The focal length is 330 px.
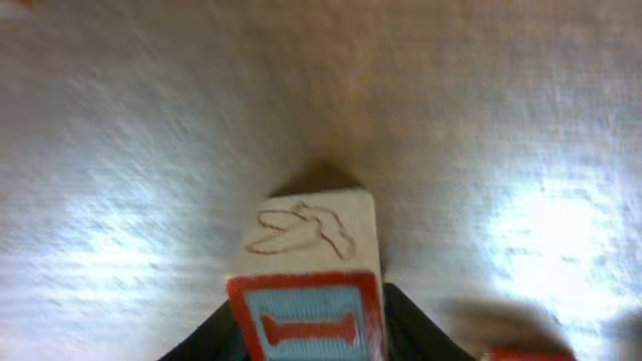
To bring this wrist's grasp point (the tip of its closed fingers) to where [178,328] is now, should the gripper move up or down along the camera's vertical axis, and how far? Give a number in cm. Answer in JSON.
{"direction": "down", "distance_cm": 2.0}

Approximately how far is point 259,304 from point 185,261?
0.166 feet

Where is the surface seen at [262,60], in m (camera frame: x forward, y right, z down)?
(0.074, -0.013, -0.027)

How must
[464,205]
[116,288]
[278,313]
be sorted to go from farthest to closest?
1. [116,288]
2. [464,205]
3. [278,313]

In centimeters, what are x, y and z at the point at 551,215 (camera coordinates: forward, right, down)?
(8.4, 6.1, 0.9)

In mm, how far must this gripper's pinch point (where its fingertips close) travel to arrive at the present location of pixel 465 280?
44

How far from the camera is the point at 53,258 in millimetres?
110

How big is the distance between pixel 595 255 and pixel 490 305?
0.102 feet

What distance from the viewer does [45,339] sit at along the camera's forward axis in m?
0.131

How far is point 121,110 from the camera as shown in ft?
0.274

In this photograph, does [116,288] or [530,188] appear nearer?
[530,188]

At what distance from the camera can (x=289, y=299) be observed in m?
0.063

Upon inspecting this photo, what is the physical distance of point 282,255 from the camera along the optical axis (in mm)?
67

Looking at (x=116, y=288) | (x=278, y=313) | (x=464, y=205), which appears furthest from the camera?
(x=116, y=288)

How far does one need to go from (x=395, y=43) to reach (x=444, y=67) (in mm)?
12

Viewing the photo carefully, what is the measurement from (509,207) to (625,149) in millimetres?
27

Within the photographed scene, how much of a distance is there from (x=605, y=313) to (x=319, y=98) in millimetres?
105

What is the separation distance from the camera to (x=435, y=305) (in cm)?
10.1

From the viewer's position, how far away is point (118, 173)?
0.092 m

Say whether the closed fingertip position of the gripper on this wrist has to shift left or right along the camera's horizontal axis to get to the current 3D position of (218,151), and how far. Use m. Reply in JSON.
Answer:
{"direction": "left", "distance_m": 0.026}

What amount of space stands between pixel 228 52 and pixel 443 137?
54 mm

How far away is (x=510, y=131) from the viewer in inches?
2.98

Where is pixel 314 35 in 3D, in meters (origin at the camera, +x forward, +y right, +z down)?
(0.071, -0.001, -0.031)

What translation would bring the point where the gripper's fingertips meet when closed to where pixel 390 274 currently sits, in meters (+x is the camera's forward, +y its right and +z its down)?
(0.003, 0.022, -0.006)

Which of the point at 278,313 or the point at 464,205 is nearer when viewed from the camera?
the point at 278,313

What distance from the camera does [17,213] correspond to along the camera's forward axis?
0.337 ft

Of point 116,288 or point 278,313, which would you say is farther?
point 116,288
